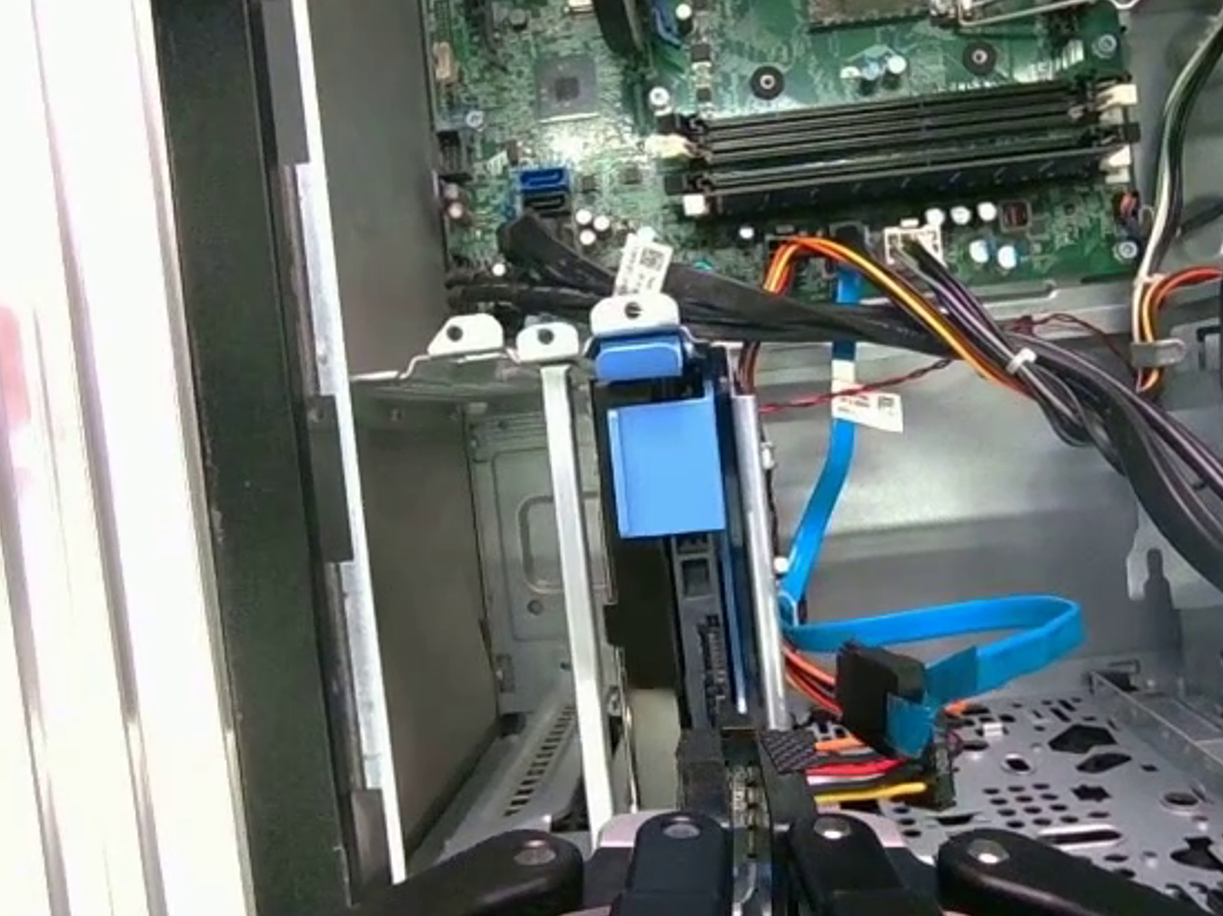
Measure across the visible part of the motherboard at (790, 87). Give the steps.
Actual size ~ 24.0 cm
Opposite edges: (432, 87), (1130, 87)
Size in pixels = 1130 - 432 = 698 px
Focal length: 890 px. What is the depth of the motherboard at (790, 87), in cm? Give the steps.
Depth = focal length * actual size / size in pixels = 890 * 24.0 / 698 = 30.6 cm
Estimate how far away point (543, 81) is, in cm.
31.6
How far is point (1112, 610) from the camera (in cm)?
32.6
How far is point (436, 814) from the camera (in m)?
0.241
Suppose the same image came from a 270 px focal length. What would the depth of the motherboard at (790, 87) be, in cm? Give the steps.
Depth = focal length * actual size / size in pixels = 270 * 24.0 / 698 = 9.3 cm
